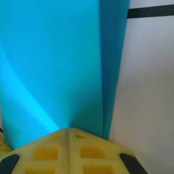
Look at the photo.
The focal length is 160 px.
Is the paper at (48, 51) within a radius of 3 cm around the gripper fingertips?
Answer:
No
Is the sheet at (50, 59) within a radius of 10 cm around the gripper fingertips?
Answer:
Yes
